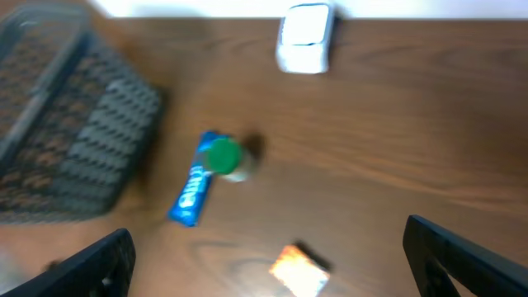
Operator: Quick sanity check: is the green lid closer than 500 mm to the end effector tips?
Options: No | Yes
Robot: Yes
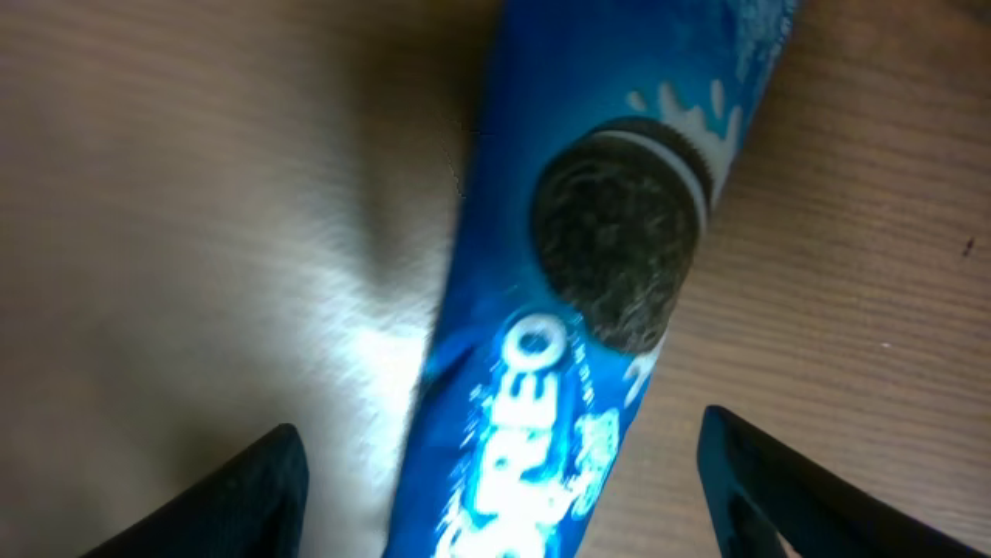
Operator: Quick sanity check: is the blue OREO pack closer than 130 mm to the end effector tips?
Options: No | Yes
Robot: Yes
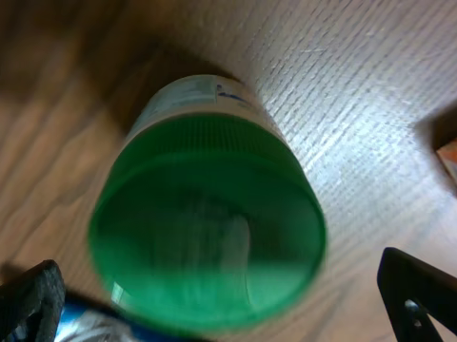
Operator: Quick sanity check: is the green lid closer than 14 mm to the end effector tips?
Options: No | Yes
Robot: No
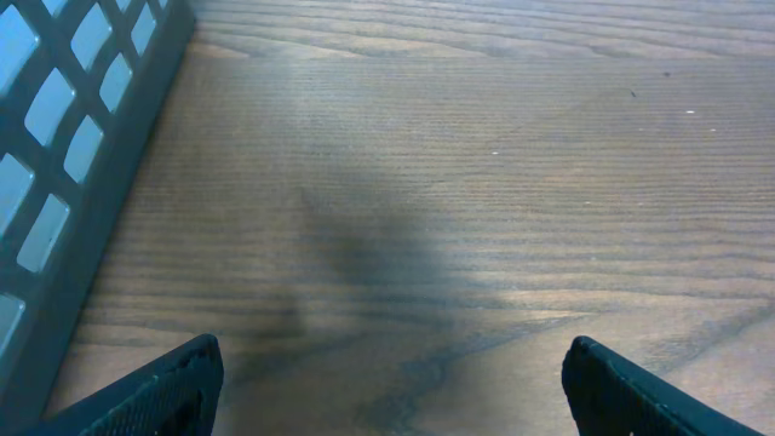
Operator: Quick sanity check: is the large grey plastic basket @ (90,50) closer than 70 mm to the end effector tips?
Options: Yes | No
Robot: No
